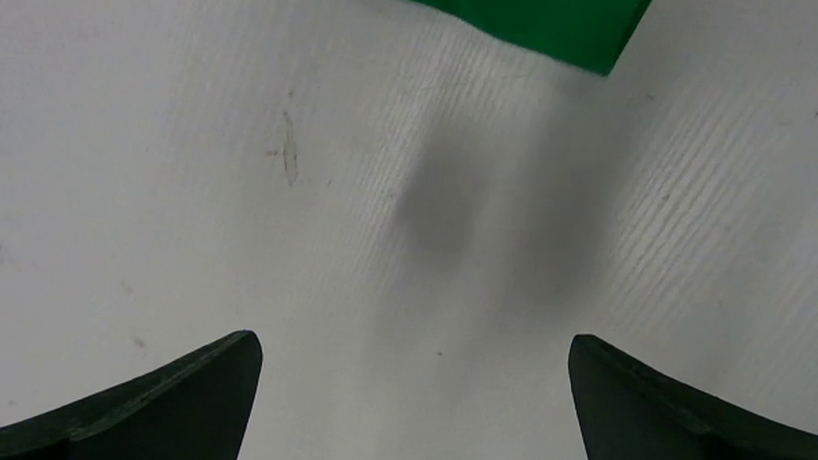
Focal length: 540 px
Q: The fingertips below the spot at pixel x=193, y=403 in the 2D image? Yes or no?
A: no
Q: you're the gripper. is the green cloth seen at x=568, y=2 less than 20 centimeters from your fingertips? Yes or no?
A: yes
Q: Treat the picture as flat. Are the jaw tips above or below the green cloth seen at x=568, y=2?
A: below
